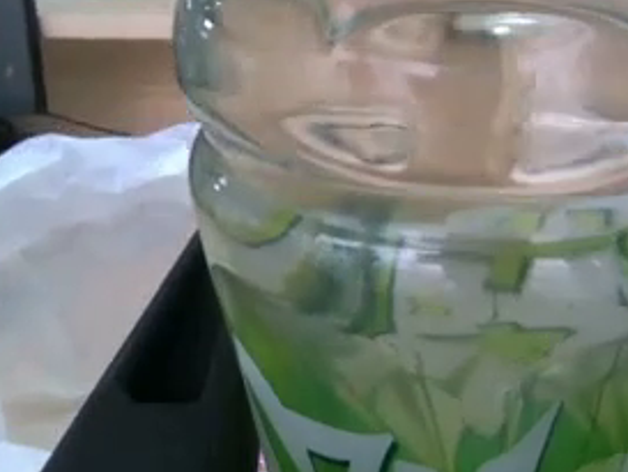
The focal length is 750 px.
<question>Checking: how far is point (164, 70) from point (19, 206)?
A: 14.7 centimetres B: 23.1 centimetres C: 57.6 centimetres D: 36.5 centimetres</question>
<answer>D</answer>
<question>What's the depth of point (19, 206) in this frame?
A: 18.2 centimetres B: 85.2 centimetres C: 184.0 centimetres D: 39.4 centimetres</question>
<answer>D</answer>
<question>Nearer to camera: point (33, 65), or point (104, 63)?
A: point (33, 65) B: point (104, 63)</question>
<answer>A</answer>
